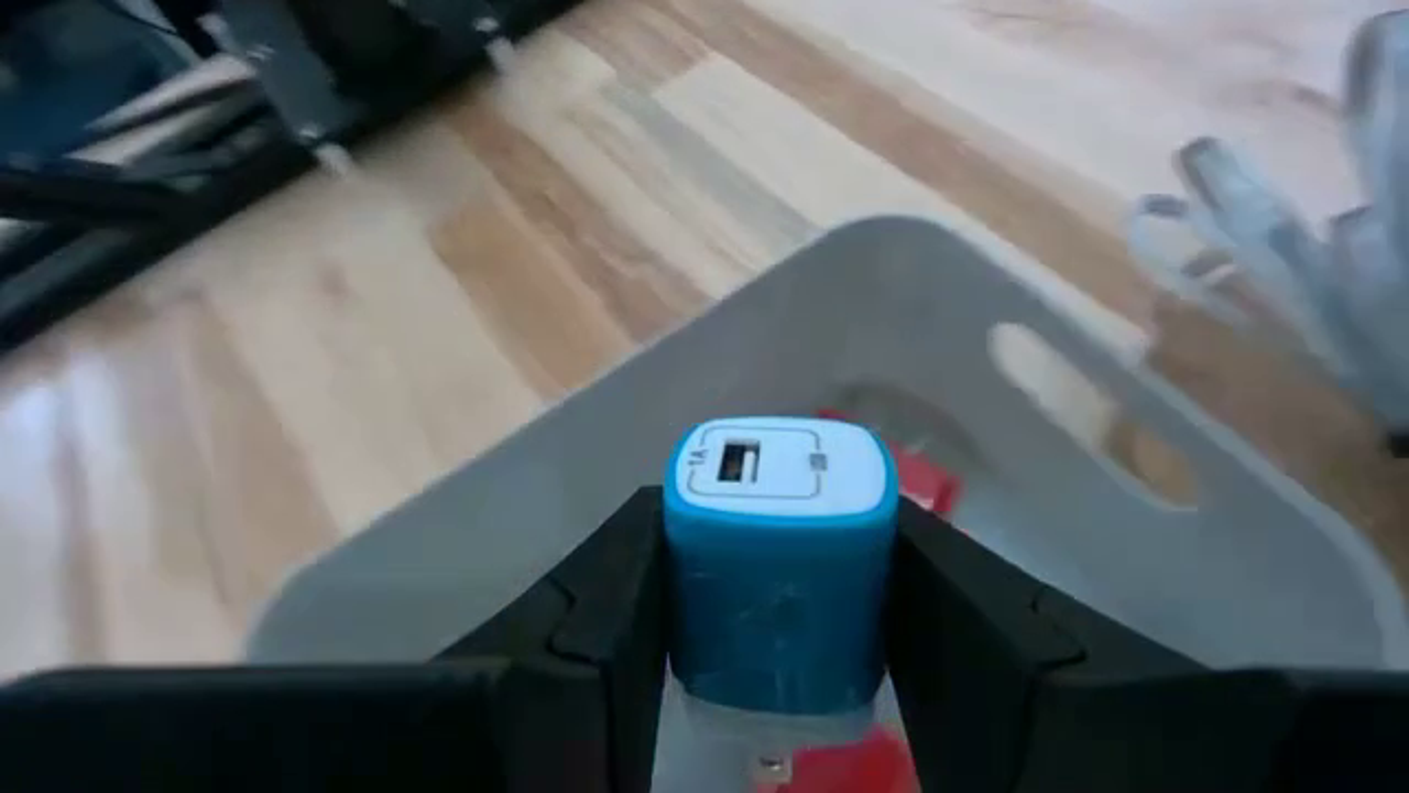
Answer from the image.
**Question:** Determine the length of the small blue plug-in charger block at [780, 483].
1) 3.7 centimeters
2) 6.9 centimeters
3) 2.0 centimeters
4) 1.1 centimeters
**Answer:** 1

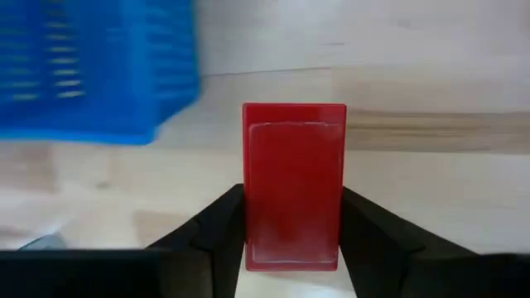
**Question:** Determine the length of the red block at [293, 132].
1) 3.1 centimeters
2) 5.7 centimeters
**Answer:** 2

